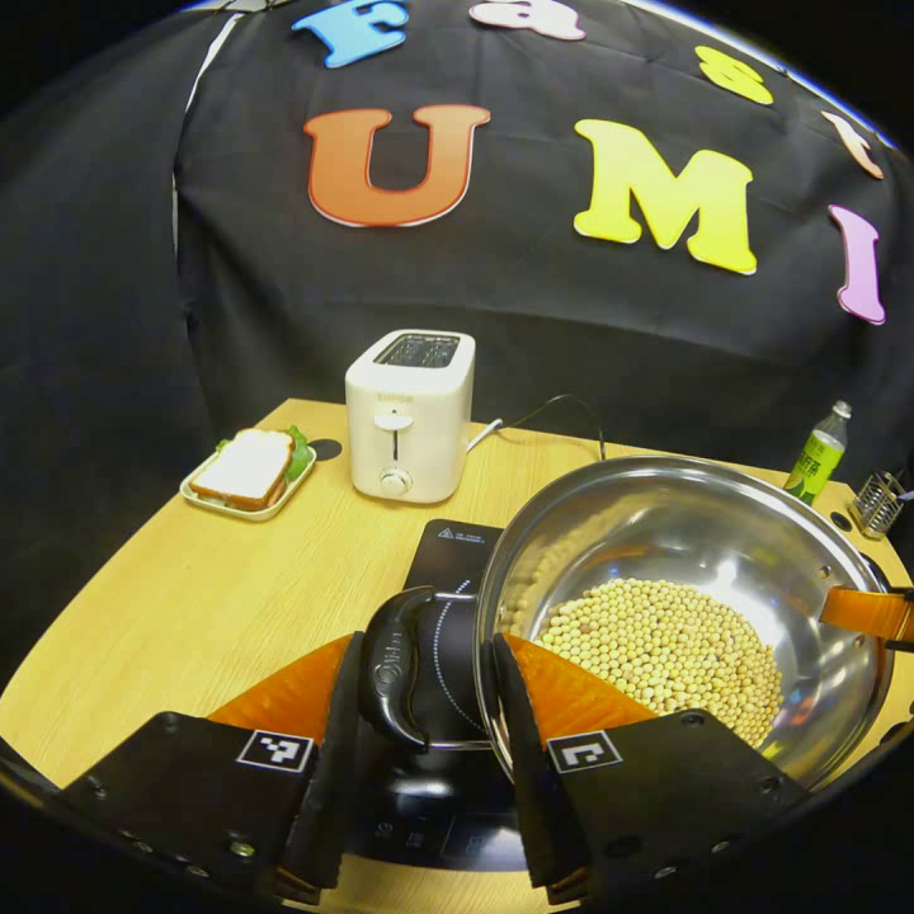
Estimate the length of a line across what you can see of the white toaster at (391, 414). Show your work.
Physical size: about 12.2 cm
Edge pixels: (348, 412), (469, 419)
Size in pixels = sqrt((469 - 348)^2 + (419 - 412)^2) = 121 px
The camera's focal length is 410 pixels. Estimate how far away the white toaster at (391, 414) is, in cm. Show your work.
Distance = focal length * physical size / size in pixels = 410 * 12.2 / 121 = 41.3 cm
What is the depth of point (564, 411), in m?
0.68
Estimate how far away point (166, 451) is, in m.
0.67
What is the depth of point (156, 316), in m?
0.57
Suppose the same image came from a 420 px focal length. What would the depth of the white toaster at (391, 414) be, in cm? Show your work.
Distance = focal length * physical size / size in pixels = 420 * 12.2 / 121 = 42.3 cm
